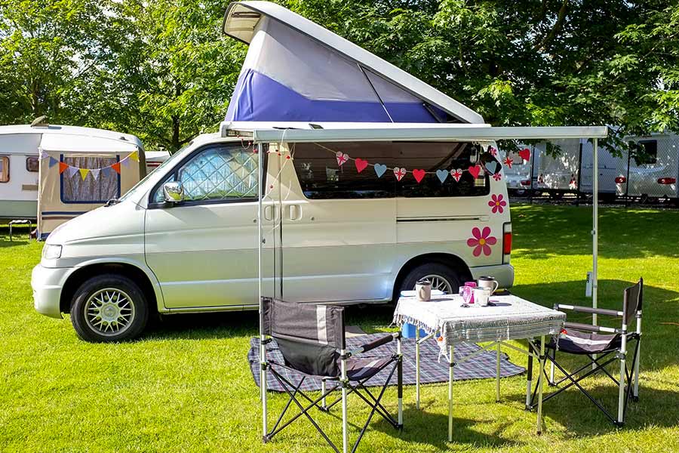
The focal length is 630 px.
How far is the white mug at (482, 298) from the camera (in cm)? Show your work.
Endpoints: (482, 288), (482, 306)
Physical size ≈ 12.4 cm
Size in pixels = 306 - 288 = 18 px
Distance = focal length · physical size / size in pixels = 630 · 12.4 / 18 = 434.0 cm
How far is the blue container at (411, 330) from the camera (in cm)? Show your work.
Endpoints: (401, 333), (427, 333)
Physical size ≈ 18.9 cm
Size in pixels = 427 - 401 = 26 px
Distance = focal length · physical size / size in pixels = 630 · 18.9 / 26 = 458.0 cm
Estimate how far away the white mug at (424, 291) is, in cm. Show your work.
Endpoints: (423, 279), (423, 301)
Physical size ≈ 15.4 cm
Size in pixels = 301 - 279 = 22 px
Distance = focal length · physical size / size in pixels = 630 · 15.4 / 22 = 441.0 cm
